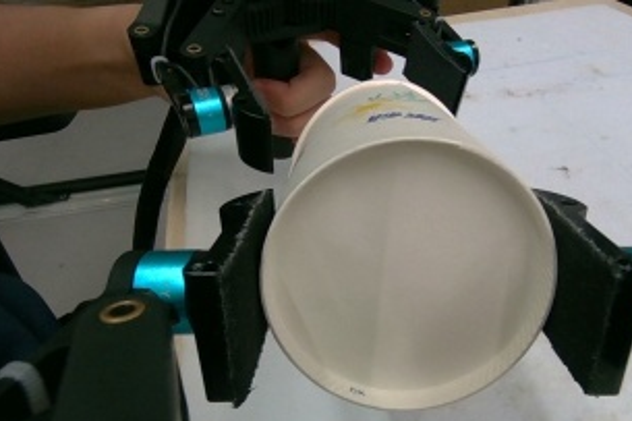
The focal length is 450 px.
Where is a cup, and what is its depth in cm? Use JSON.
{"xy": [409, 249], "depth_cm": 8.0}
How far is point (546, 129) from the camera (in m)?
0.35
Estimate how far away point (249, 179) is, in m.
0.33
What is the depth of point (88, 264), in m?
1.18
